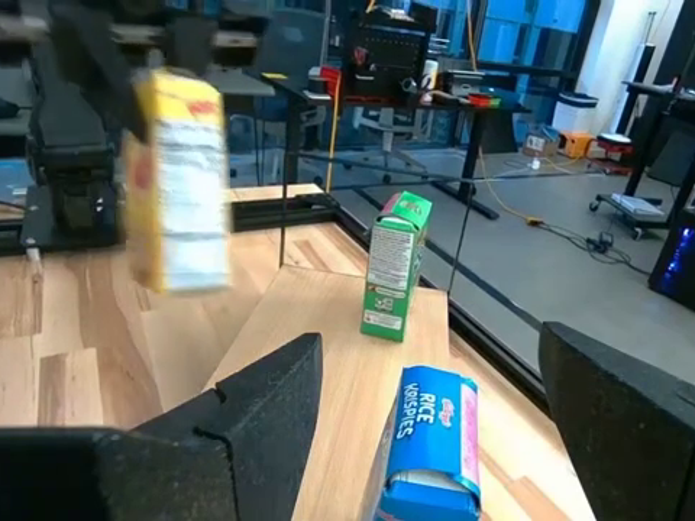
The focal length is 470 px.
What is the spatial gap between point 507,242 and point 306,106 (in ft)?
5.051

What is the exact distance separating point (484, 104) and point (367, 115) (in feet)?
3.470

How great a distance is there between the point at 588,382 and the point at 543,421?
402 mm

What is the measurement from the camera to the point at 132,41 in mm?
321

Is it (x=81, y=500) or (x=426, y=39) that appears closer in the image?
(x=81, y=500)

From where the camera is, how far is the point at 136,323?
20.48 inches

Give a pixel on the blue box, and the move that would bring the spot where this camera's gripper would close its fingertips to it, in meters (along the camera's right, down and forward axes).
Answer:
(433, 443), offset (0.014, 0.053, 0.074)

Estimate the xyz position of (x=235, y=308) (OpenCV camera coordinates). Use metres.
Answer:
(-0.129, 0.056, 0.560)

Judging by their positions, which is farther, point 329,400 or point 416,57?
point 416,57

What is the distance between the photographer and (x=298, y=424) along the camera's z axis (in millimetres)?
87

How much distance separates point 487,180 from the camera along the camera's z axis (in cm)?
420.8

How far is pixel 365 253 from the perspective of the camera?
717 mm

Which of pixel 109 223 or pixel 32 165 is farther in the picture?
pixel 109 223

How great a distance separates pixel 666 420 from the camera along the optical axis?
60 mm

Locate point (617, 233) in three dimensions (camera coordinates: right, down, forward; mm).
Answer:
(2039, -202, 3366)

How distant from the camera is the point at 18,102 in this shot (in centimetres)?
95.2

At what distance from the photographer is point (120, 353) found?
0.476 m

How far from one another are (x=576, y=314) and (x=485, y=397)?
2100mm
